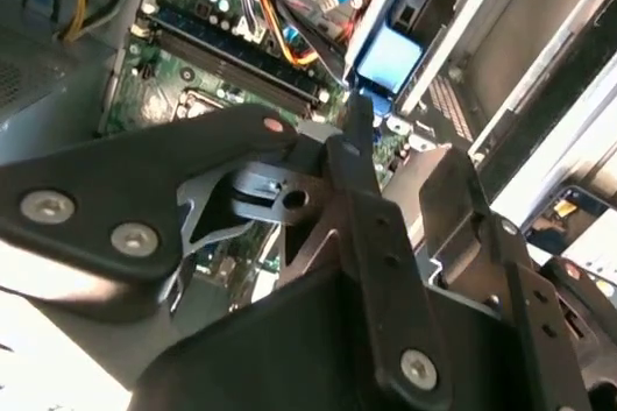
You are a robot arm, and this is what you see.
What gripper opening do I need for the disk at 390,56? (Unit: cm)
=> I'd put it at 2.5 centimetres.
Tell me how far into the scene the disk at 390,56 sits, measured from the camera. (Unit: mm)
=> Estimated at 226 millimetres.
